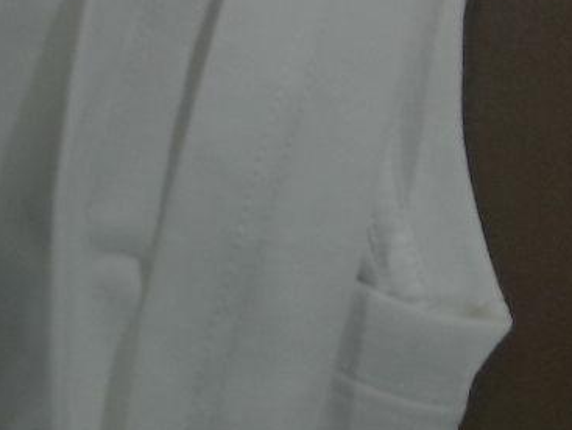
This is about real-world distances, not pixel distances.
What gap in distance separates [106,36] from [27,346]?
0.213 ft

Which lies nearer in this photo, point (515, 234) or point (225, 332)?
point (225, 332)

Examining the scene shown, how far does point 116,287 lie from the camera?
14.5cm

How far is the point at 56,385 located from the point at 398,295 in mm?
75

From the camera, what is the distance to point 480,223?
17.7cm

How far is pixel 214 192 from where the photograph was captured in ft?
0.489

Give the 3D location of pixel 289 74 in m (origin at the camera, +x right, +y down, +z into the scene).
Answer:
(0.001, -0.031, 0.156)

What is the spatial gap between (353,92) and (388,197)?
0.082 ft

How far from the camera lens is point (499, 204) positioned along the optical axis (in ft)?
0.584

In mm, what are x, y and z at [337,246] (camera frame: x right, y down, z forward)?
(11, 7, 157)

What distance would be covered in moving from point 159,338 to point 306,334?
31mm

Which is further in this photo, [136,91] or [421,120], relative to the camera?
[421,120]

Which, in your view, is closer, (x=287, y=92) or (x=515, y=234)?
(x=287, y=92)

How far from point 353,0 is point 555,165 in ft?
0.217

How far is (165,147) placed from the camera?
0.148 m

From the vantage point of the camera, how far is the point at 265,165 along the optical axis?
0.153 meters

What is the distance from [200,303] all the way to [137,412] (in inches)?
0.98

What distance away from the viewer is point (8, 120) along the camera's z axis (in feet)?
0.463

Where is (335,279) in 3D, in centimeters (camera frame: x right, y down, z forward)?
(1.1, 1.4, 15.6)

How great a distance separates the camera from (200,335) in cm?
14.7

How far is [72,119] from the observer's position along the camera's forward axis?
0.144m
